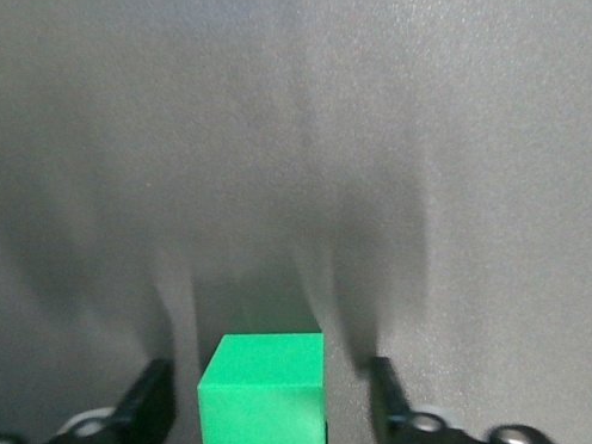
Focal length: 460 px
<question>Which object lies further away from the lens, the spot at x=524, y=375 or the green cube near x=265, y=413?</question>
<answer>the spot at x=524, y=375</answer>
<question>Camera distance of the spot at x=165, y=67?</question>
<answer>around 14.7 cm</answer>
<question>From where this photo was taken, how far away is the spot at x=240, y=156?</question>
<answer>around 15.0 cm</answer>
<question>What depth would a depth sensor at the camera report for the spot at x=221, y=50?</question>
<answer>around 14.5 cm</answer>
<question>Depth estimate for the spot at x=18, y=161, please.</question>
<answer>around 15.5 cm</answer>
